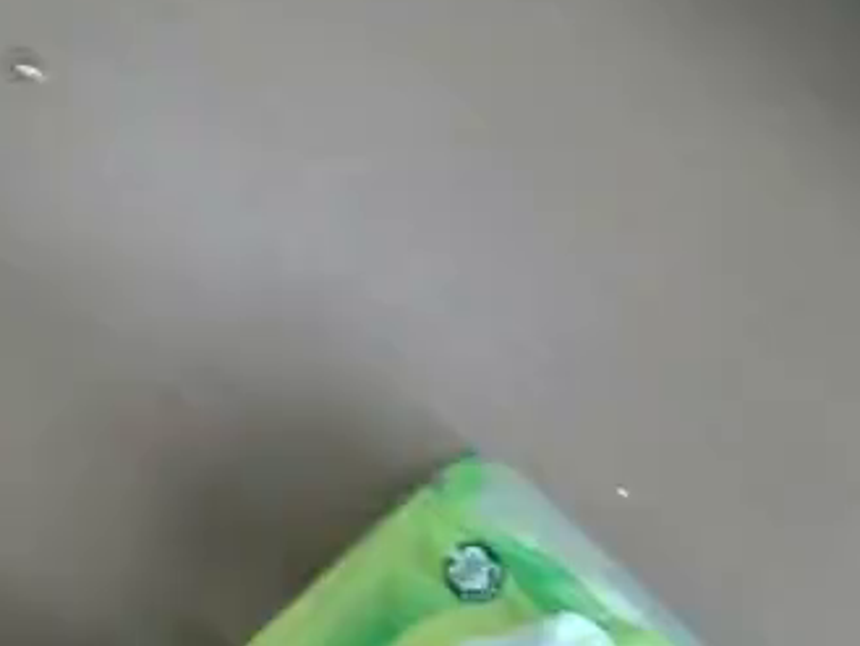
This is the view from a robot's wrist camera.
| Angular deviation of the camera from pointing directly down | 7 deg |
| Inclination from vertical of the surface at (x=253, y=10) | 90 deg |
